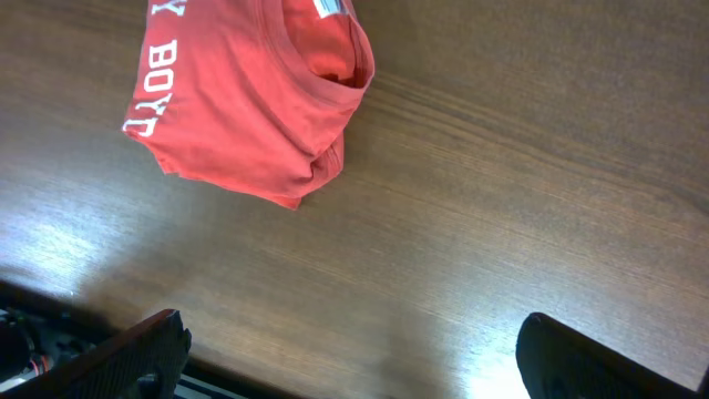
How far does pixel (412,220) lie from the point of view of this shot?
around 0.361 metres
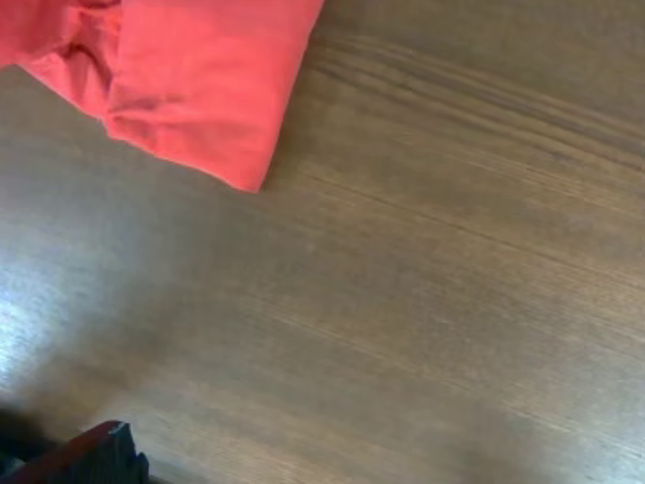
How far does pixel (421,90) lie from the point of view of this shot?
around 0.403 metres
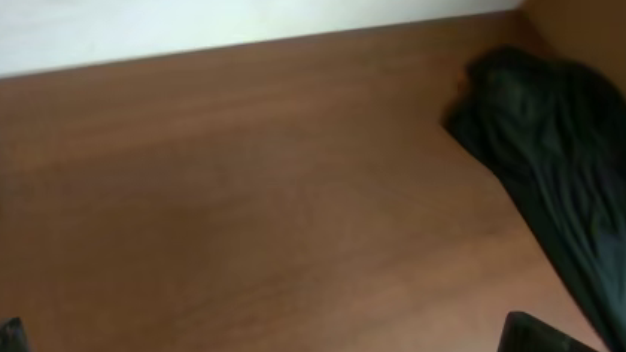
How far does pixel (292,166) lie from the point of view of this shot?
around 0.684 metres
